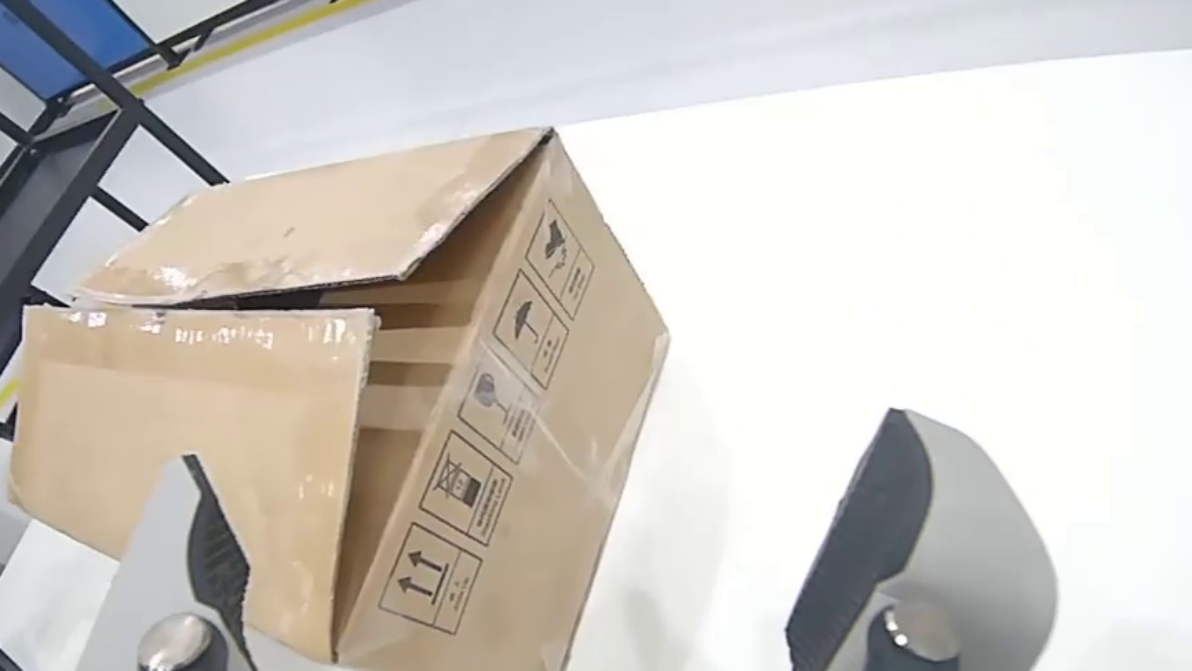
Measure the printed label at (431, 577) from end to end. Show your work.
Real size: about 3.3 cm
Endpoints: (415, 622), (446, 538)
Apparent size = sqrt((446 - 415)^2 + (622 - 538)^2) = 90 px
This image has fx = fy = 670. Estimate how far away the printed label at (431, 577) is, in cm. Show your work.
Distance from the camera = focal length * real size / apparent size = 670 * 3.3 / 90 = 24.6 cm
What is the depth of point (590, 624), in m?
0.36
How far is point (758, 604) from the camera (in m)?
0.32
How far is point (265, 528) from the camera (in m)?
0.24
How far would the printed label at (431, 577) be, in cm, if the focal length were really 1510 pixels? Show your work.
Distance from the camera = focal length * real size / apparent size = 1510 * 3.3 / 90 = 55.4 cm
